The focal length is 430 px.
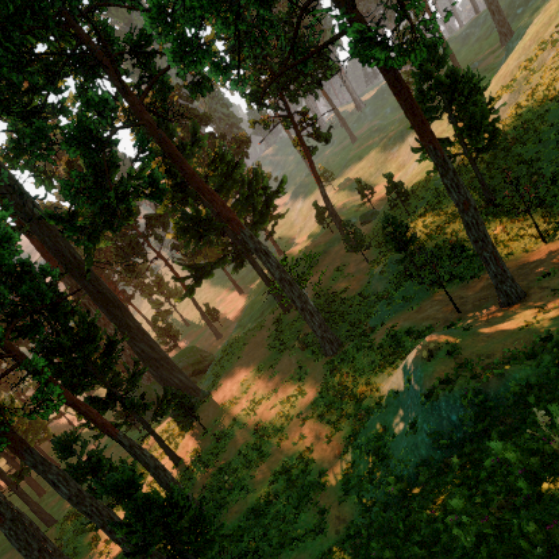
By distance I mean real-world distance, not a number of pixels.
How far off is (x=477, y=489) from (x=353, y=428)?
963 centimetres

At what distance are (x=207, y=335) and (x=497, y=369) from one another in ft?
154

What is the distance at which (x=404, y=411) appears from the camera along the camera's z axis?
14.4 m

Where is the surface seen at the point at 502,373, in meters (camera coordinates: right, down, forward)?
(6.29, 2.68, 11.61)

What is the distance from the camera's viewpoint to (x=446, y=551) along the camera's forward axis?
21.3ft

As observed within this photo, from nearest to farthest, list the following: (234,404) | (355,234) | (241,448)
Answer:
(241,448), (234,404), (355,234)

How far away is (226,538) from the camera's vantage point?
16.5 m

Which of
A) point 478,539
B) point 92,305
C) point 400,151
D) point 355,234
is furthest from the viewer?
point 400,151

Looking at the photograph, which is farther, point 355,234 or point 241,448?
point 355,234

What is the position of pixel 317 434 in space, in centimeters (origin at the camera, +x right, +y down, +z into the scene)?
(181, 725, 1918)

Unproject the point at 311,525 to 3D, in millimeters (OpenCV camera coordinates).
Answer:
(1146, 8890, 14381)

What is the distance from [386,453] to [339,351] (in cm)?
1105

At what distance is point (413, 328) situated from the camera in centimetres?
1925

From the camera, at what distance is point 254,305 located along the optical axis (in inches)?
1933

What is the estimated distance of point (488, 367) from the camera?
12161 mm

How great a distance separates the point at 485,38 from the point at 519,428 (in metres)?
68.3

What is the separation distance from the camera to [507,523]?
5209 mm

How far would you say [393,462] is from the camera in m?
12.5

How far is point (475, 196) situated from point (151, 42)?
18981mm

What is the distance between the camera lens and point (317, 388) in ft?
74.9

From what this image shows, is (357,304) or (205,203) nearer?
(357,304)

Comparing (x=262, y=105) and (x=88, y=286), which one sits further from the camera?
(x=262, y=105)

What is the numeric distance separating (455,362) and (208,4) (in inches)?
507
